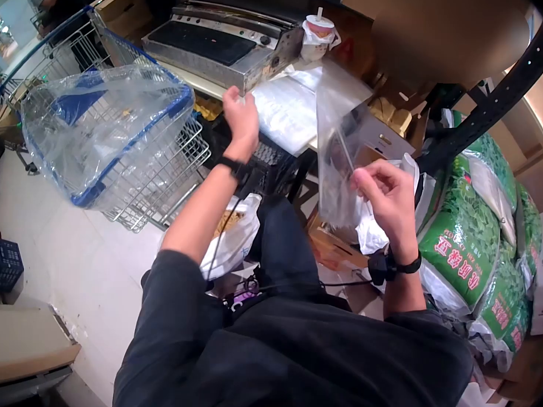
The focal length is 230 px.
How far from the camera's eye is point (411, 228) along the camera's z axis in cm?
27.9

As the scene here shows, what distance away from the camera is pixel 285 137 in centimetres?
55.6

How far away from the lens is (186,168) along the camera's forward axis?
68.4 cm

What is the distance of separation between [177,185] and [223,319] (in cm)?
44.1

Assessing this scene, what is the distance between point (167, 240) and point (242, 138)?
225mm

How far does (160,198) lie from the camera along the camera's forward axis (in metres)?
0.664

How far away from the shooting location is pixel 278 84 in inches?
23.80

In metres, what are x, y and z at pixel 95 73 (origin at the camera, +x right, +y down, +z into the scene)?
(-0.517, -0.402, 0.447)

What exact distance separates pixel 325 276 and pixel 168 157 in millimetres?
1049

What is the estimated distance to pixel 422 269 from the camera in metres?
0.630

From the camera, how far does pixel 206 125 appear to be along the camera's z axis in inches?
33.56

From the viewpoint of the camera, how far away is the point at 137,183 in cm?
50.2

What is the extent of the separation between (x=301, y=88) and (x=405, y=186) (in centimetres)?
46.4

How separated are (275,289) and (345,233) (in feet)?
1.389

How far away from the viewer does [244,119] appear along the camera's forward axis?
1.337 feet

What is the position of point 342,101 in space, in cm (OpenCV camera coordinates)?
(21.9, -30.4, 61.3)

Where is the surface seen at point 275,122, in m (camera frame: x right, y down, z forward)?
(0.012, -0.210, 0.564)
